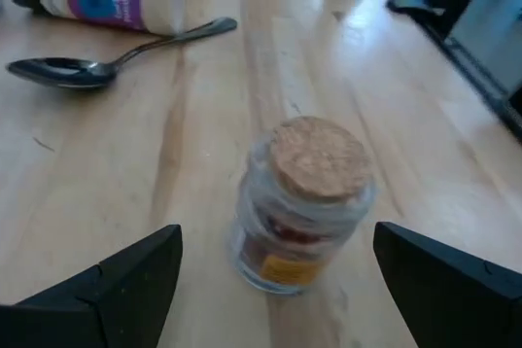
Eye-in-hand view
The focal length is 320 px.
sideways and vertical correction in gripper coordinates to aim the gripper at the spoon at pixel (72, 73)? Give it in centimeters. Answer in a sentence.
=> The alignment correction needed for the spoon at pixel (72, 73) in the tool frame is 10.3 centimeters to the left and 5.1 centimeters up.
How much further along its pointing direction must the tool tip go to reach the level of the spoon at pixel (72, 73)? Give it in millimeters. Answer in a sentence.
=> The spoon at pixel (72, 73) lies ahead of the gripper tips, along the gripper axis, by 77 millimeters.
